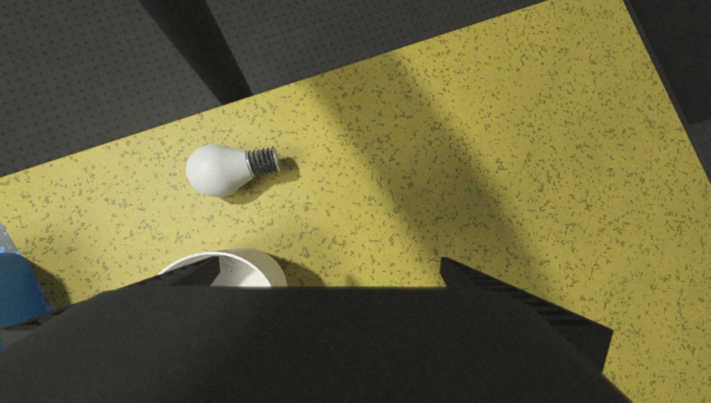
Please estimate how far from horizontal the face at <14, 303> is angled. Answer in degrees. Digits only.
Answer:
90
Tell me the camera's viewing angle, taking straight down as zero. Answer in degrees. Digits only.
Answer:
9
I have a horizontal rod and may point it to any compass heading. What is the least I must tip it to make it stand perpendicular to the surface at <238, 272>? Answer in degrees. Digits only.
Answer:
90
